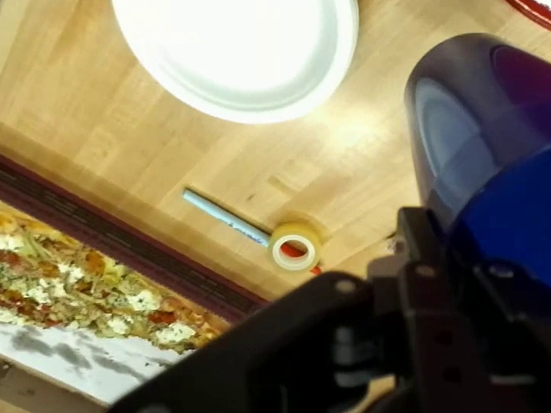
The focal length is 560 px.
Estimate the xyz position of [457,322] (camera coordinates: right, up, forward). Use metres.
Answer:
(0.033, -0.021, 0.099)

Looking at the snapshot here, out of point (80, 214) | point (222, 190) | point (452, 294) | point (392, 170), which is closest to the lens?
point (452, 294)

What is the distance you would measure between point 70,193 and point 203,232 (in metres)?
0.126

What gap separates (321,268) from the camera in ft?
1.712

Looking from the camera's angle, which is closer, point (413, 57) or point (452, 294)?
point (452, 294)

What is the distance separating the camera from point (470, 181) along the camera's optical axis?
14.2 centimetres

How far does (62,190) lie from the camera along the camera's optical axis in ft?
1.758

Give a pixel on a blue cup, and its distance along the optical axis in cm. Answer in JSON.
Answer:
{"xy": [529, 101], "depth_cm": 15.3}

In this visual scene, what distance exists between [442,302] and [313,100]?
0.271m

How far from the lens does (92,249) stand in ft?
1.686

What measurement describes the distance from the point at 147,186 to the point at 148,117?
8.2 cm

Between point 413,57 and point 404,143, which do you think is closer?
point 413,57

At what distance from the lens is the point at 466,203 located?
0.140 m

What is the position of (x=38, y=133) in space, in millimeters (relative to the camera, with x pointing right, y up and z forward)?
(-198, 62, 495)

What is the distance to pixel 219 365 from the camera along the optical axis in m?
0.097

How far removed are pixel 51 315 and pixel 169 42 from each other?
1.412ft

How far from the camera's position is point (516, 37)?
0.317m

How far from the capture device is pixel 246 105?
1.266 feet
